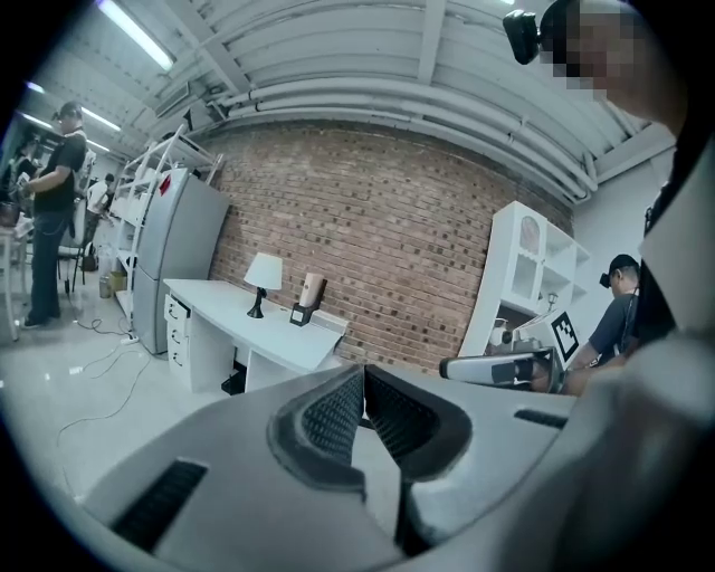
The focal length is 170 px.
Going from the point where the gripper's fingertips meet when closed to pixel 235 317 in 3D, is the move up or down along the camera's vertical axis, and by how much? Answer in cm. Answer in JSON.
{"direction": "down", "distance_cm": 13.3}

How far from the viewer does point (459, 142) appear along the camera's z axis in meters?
1.095

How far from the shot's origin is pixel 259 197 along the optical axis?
1297 millimetres

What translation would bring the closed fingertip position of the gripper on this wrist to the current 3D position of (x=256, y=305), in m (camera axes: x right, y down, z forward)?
(-0.603, 0.078, 0.768)

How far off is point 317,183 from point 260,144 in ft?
3.096

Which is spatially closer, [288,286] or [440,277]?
[440,277]

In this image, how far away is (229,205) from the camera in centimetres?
134.0

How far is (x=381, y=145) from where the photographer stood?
1.185 meters

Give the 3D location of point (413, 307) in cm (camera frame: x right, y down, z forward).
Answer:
(37.5, 17.6, 114.4)

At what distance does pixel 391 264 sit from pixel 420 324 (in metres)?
0.474

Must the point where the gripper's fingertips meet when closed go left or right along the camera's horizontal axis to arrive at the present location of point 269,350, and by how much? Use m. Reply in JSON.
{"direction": "left", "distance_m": 0.380}

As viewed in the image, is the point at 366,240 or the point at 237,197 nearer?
the point at 366,240

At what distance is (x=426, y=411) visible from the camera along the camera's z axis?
0.055 meters

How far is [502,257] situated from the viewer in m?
0.851

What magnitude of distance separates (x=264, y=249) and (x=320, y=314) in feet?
2.425

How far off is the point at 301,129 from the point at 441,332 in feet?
7.243

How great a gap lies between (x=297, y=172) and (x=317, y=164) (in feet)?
0.614

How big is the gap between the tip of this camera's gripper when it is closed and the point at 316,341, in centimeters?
82.4

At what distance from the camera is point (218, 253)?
1.341m

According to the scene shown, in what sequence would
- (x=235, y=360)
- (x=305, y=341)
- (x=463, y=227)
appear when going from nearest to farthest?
(x=305, y=341) < (x=463, y=227) < (x=235, y=360)

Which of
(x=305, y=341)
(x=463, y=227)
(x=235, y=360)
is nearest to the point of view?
(x=305, y=341)

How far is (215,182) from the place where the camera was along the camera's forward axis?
1378 millimetres

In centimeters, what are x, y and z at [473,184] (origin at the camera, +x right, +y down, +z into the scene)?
(90.8, -78.9, 110.1)

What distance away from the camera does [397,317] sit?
115.6 centimetres

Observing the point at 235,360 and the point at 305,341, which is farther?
the point at 235,360

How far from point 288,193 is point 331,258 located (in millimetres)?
692

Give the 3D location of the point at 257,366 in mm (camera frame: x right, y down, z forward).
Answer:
(-520, 429, 729)
